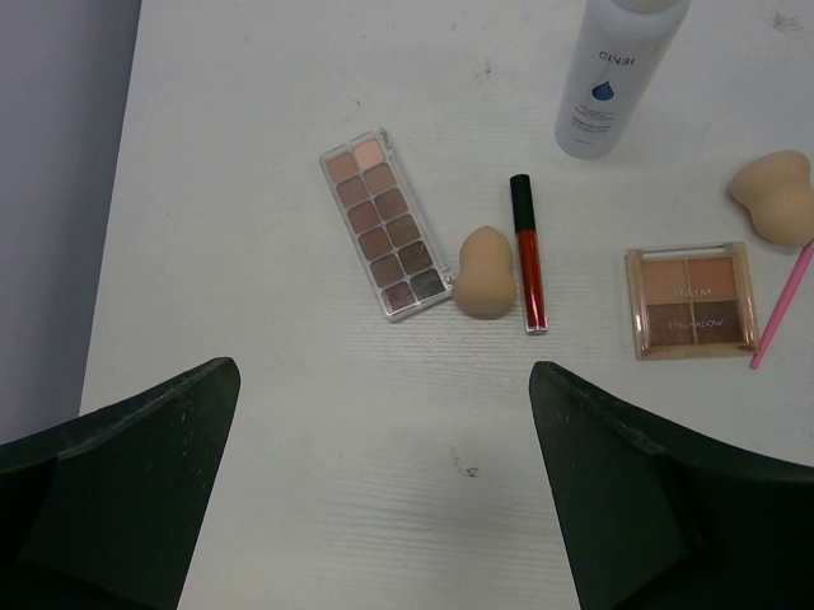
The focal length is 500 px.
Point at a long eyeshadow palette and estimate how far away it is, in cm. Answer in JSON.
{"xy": [408, 272], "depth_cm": 33.0}
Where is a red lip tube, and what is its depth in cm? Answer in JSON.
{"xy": [522, 183], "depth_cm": 32.0}
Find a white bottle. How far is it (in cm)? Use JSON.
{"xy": [626, 34], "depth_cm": 21.4}
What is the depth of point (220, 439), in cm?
13.6
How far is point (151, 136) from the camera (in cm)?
38.6
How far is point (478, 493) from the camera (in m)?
0.304
